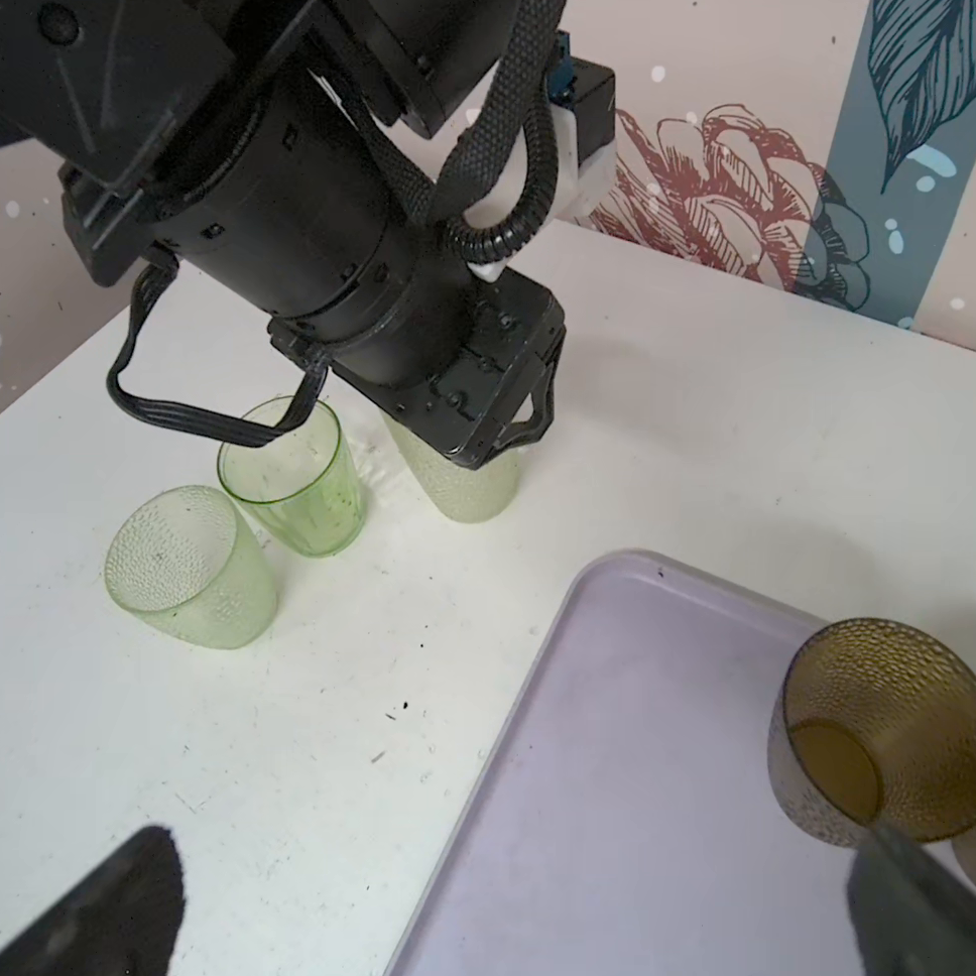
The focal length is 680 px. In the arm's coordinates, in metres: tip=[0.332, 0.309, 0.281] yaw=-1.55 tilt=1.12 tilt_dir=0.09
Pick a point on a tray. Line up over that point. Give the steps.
Tray: pixel (625, 939)
Where the gripper would land: (589, 966)
Error right in the image: about 0.017 m
Error up in the image: about 0.010 m
Image right, in the arm's axes = (cos(yaw), sin(yaw)) = (cos(-1.55), sin(-1.55)) = (0.021, -1.000)
Image up, in the arm's axes = (-sin(yaw), cos(yaw)) = (1.000, 0.021)
Move = error right * image right + error up * image up = 0.017 * (0.021, -1.000) + 0.010 * (1.000, 0.021) = (0.010, -0.017) m
Goal = tip + move = (0.332, 0.309) + (0.010, -0.017) = (0.342, 0.292) m
Distance to move = sqrt(0.010^2 + (-0.017)^2) = 0.01972 m
Lined up before the move (within 0.02 m)? 0.01972 < 0.02, so yes
